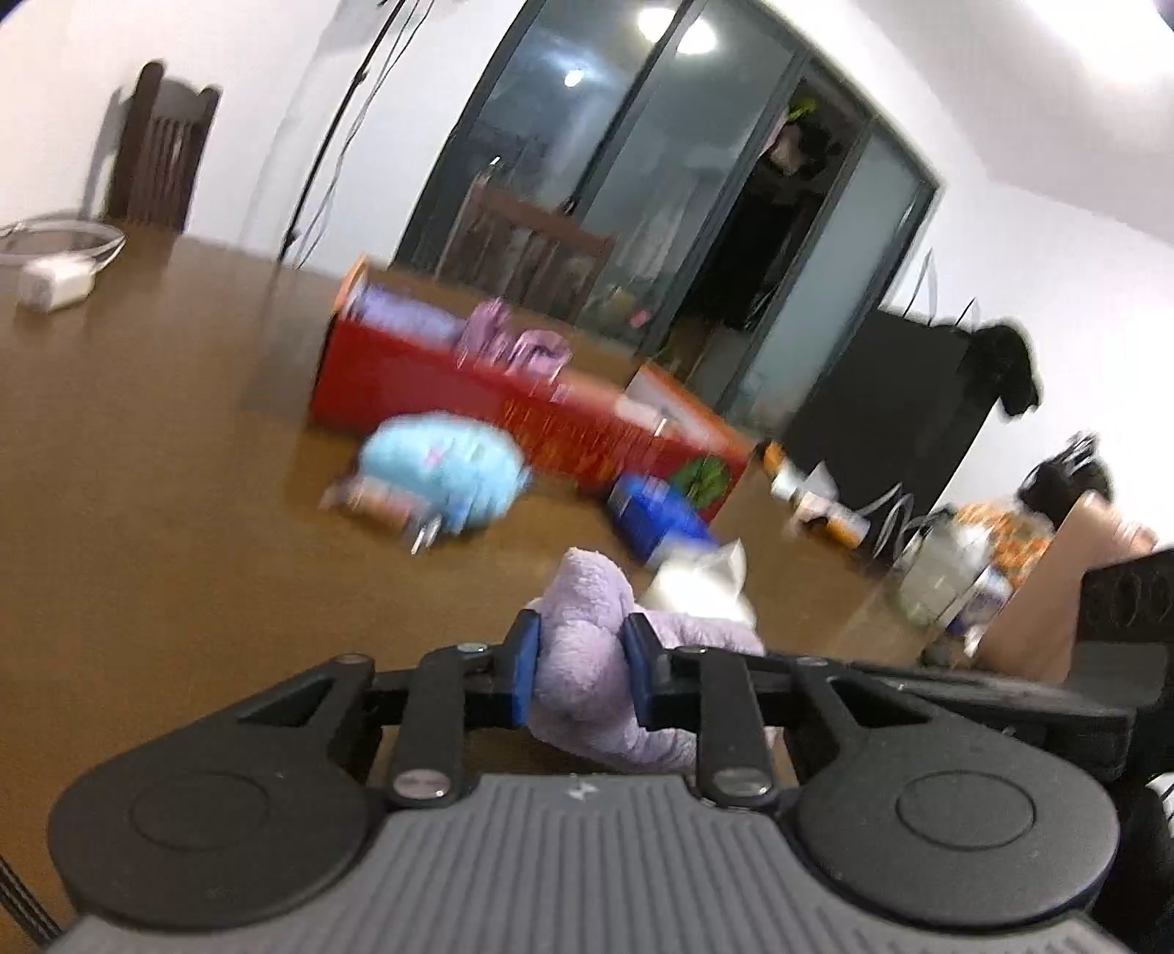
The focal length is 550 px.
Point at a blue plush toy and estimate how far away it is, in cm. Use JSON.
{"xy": [467, 468], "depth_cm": 27.0}
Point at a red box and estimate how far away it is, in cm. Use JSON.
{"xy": [572, 425], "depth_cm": 35.6}
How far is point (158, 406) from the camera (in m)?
0.234
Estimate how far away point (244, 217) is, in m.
1.468
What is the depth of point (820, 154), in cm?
258.6
